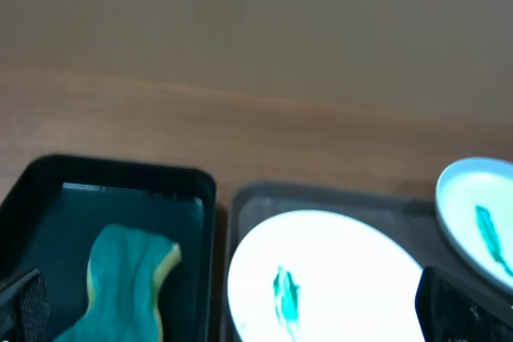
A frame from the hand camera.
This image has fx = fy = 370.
Prompt: Which of the black tray at pixel (76, 194) and the sponge is closer to the fingertips?
1) the sponge
2) the black tray
Response: 1)

